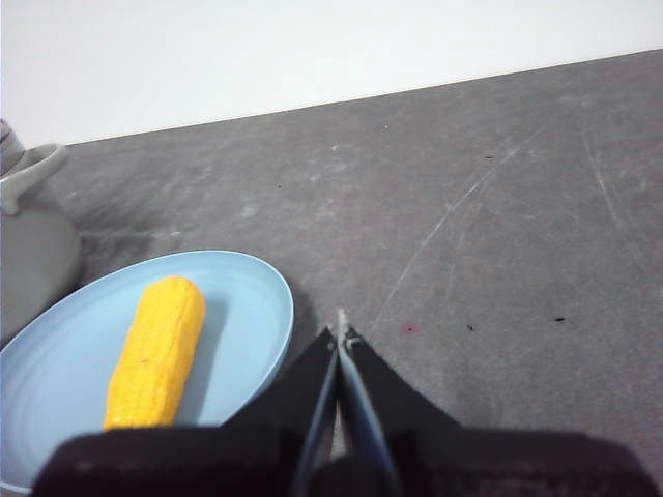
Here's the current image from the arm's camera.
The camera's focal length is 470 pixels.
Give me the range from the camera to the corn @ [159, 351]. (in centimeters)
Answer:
26.7 cm
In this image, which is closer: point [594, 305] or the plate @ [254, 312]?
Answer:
Point [594, 305]
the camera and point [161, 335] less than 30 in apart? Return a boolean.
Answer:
True
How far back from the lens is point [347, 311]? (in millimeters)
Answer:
324 mm
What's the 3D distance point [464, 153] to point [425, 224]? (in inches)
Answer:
5.6 in
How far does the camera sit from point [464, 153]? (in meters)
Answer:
0.498 m
